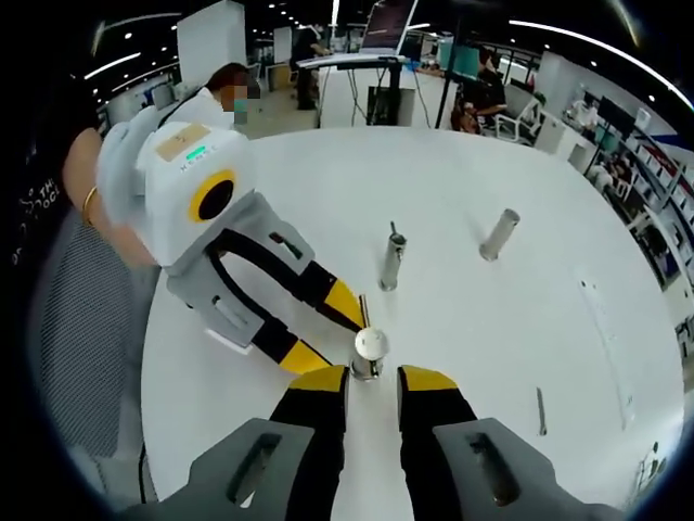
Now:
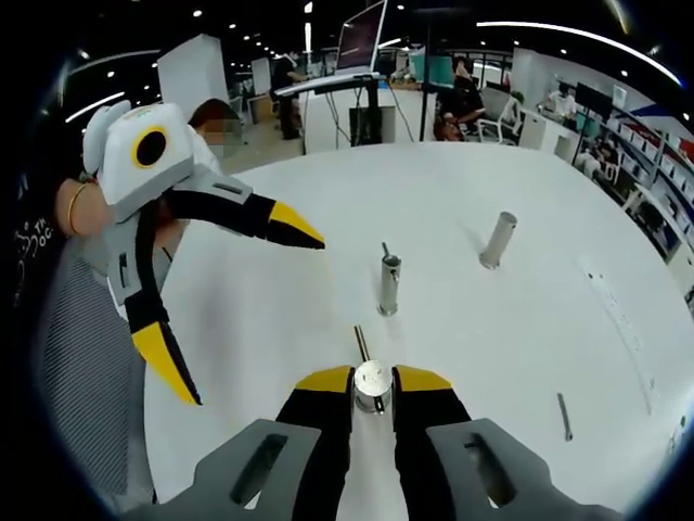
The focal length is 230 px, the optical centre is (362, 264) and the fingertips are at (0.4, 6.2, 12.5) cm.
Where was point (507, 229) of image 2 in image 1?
[509, 226]
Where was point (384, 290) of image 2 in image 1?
[387, 266]
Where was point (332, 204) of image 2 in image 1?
[344, 180]
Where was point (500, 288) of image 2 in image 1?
[495, 280]
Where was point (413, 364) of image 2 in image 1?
[411, 347]
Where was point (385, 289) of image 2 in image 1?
[388, 265]
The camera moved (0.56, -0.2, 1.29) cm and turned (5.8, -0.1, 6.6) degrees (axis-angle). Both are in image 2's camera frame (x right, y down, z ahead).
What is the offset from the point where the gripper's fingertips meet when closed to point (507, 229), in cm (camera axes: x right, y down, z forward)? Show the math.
Match in image 1: (509, 226)
Lens distortion: too large to triangulate
Depth ~ 19.2 cm
Right of the camera ~ 14.3 cm
Down from the camera ~ -3.4 cm
Offset = (right, down, depth) - fingertips = (14.3, -3.4, 19.2) - (0.4, 6.2, 12.5) = (13.9, -9.6, 6.7) cm
Between the fingers? no
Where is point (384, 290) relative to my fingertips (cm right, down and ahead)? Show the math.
Match in image 1: (387, 266)
Lens distortion: small
Corrected for the turn = (387, 266) rotated by (-5.8, 0.1, -6.6) degrees = (389, 286)
Shift in x = 389 - 384 = 5 px, too small to triangulate
Depth ~ 17.7 cm
Right of the camera = (x - centre x) * depth / focal length = (384 - 362) * 17.7 / 230 = 1.7 cm
Down from the camera = (y - centre y) * depth / focal length = (290 - 264) * 17.7 / 230 = 2.0 cm
Offset = (right, down, depth) - fingertips = (1.7, 2.0, 17.7) - (0.4, 6.2, 12.5) = (1.3, -4.2, 5.2) cm
Between the fingers? no
